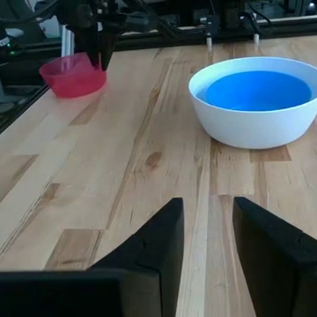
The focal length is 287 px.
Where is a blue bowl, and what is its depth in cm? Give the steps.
Pixel: (255, 90)
Endpoints: (202, 94), (309, 88)
Size in pixels = sqrt((309 - 202)^2 + (94 - 88)^2) = 107 px
Real size: about 13.0 cm
Depth = focal length * real size / size in pixels = 287 * 13.0 / 107 = 34.9 cm
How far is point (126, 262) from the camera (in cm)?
6.0
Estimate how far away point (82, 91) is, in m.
0.503
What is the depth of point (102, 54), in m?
0.472
